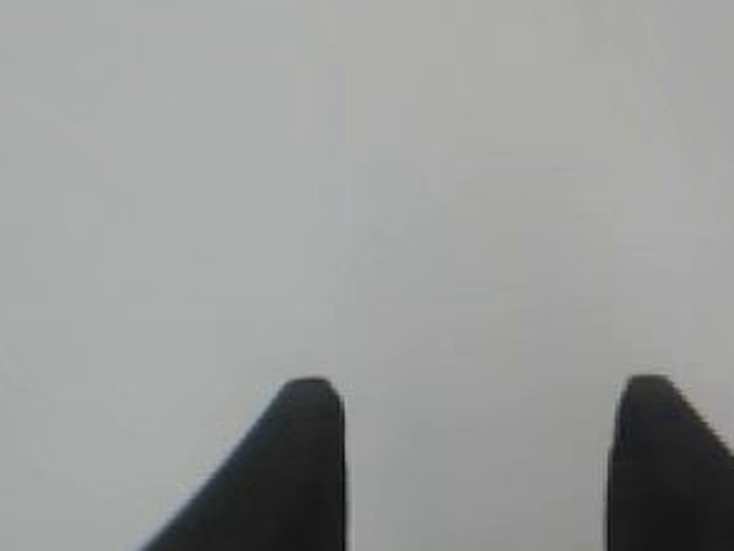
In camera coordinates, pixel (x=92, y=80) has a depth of 0.479 m.
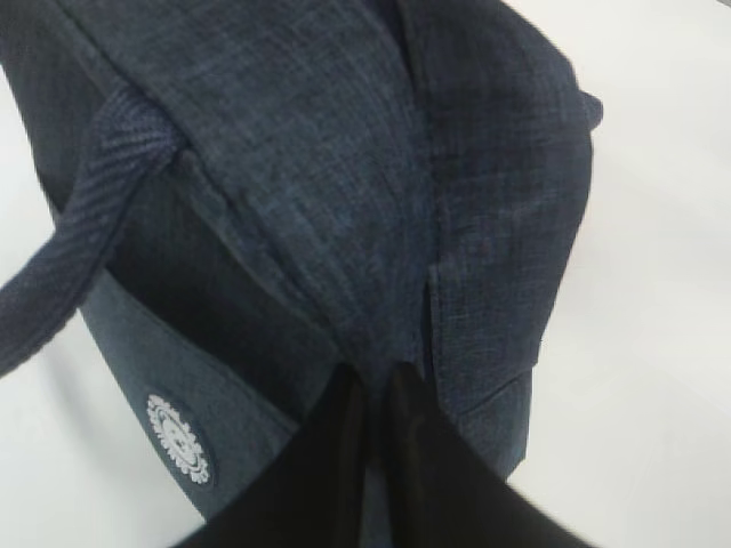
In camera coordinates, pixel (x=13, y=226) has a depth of 0.347 m.
